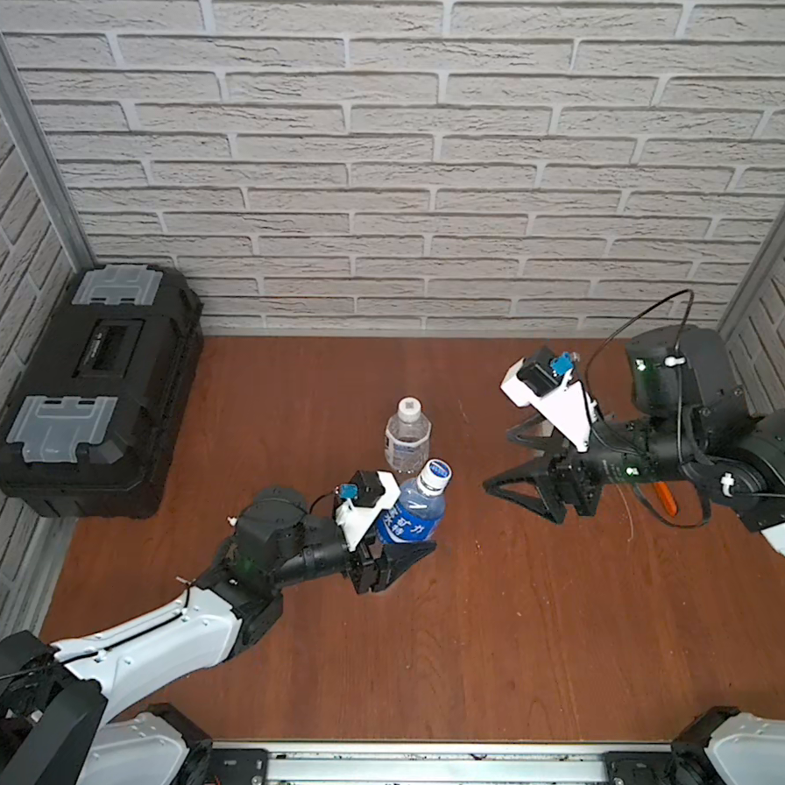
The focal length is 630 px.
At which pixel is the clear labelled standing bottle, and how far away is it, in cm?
(408, 440), 87.1 cm
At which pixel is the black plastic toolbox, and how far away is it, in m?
(91, 425), 0.870 m
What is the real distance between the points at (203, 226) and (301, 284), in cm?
20.1
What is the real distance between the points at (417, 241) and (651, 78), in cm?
42.7
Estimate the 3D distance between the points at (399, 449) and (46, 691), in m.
0.51
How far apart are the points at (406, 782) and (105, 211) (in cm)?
96.8
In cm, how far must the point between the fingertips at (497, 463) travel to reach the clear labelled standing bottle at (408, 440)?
24.5
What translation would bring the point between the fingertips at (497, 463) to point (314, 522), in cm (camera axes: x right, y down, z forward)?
-18.4, 5.9, -0.4
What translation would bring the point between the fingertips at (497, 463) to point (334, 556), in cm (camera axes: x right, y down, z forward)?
-17.0, 11.1, 6.4
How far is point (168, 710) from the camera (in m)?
0.69
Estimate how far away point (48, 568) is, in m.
0.95
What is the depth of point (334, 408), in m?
1.12
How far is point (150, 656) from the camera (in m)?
0.51
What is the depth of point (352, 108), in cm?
92.5
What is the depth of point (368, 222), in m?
1.08
